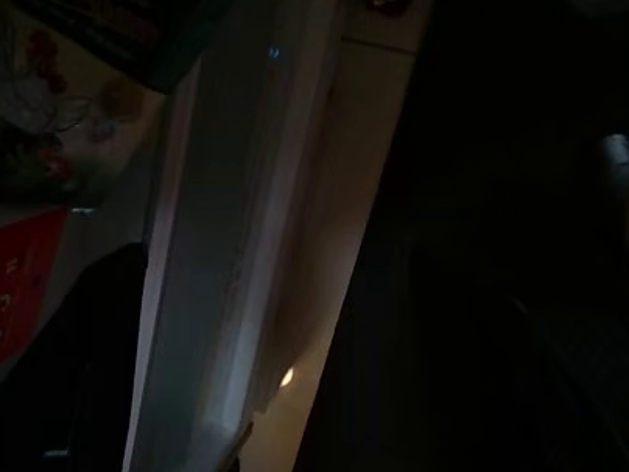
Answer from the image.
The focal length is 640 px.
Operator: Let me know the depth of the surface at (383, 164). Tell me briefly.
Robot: Its depth is about 778 mm.
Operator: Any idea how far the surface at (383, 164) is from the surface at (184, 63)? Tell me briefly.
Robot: They're about 480 mm apart.
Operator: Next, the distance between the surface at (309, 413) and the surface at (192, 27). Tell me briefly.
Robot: Approximately 627 mm.
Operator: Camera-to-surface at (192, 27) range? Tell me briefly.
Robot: Looks like 315 mm.
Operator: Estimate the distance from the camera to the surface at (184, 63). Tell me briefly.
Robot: 323 mm or so.
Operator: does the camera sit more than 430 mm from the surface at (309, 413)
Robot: yes
